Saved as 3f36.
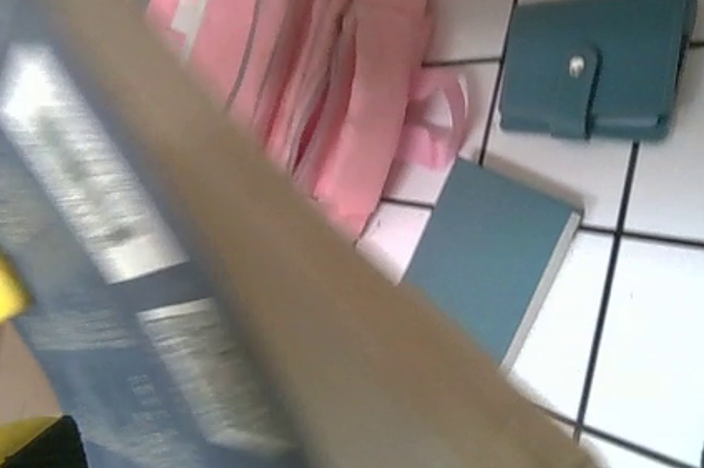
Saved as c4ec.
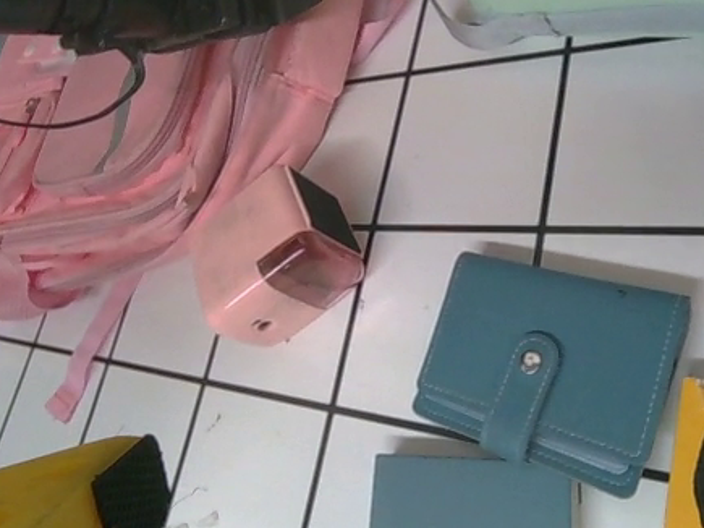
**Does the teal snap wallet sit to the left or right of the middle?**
right

